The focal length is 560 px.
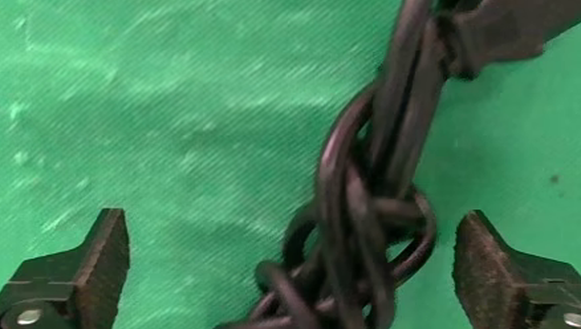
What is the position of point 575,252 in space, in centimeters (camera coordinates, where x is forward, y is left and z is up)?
(18.0, -8.6, -2.7)

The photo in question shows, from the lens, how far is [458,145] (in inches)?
6.90

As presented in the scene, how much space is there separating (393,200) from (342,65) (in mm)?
44

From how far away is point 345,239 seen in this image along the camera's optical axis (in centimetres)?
14.4

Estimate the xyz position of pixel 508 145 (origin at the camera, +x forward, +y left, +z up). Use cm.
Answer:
(17.5, -6.4, 0.5)

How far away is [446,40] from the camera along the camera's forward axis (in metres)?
0.149

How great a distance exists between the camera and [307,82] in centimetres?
16.9

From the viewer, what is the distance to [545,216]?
0.179 metres

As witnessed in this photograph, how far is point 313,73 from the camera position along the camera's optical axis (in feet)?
0.552

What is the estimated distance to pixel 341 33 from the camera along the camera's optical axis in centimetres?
16.6

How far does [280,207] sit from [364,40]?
0.055 m

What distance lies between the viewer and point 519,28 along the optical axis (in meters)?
0.149

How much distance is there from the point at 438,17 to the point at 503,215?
0.218 feet

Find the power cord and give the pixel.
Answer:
(370, 224)

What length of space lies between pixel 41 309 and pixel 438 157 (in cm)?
12.0
